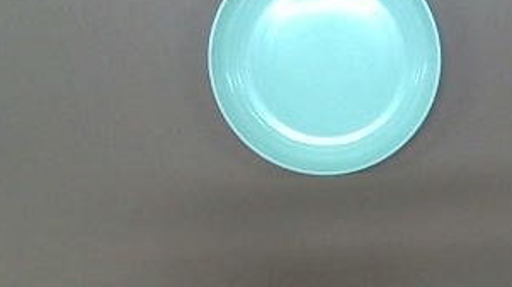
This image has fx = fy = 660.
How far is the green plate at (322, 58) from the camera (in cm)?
55.8
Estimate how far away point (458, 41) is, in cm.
57.9
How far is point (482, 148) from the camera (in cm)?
58.9
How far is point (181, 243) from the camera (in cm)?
60.5
